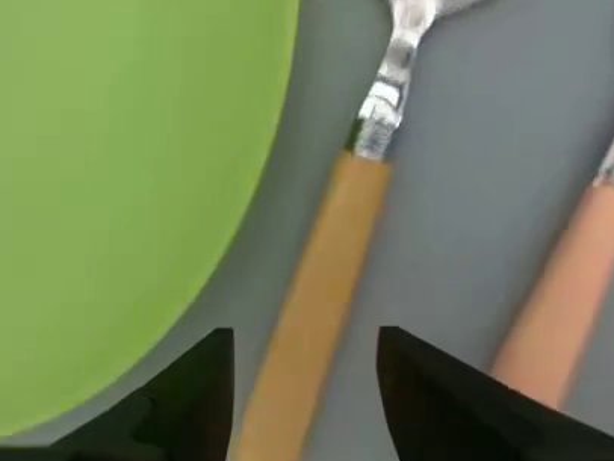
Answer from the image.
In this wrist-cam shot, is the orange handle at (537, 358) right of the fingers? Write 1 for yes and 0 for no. 1
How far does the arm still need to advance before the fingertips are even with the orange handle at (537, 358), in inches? I'd say 0.3 in.
